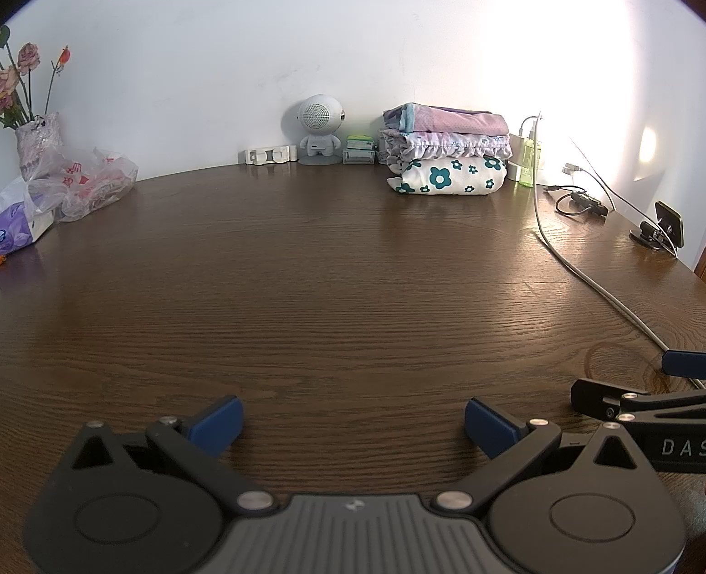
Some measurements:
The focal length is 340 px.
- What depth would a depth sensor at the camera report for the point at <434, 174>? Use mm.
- 420 millimetres
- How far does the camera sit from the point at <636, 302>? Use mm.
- 242 millimetres
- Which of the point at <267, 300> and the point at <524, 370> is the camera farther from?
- the point at <267, 300>
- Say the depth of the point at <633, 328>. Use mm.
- 209 millimetres
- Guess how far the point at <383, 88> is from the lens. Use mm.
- 584 millimetres
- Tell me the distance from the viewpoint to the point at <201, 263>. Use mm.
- 283 millimetres
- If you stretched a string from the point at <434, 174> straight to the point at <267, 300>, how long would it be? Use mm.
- 295 millimetres
